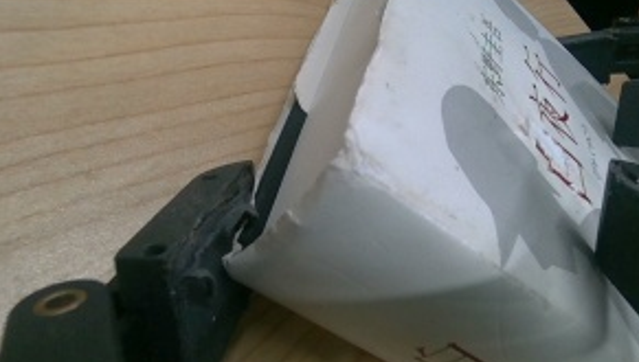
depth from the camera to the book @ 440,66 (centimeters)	10.1
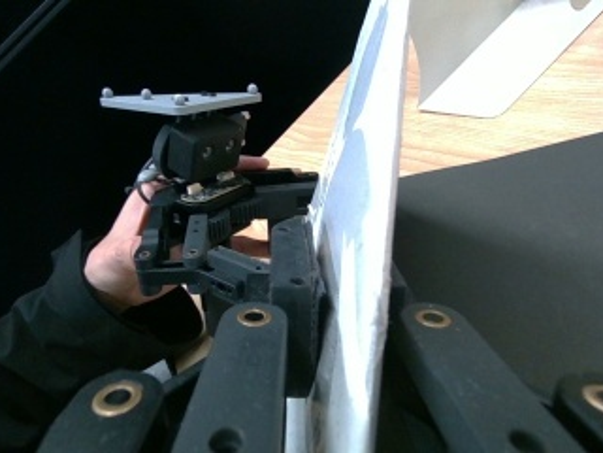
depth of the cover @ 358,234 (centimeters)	8.5
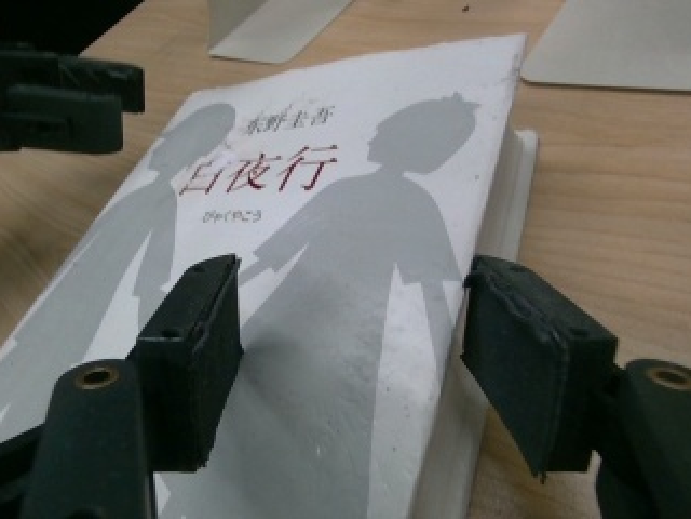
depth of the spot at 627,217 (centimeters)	14.6
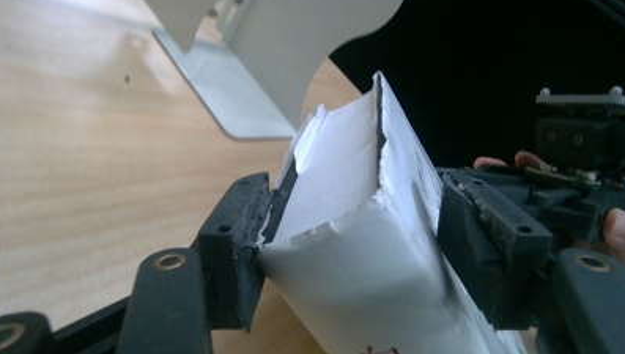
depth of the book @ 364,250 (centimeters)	7.6
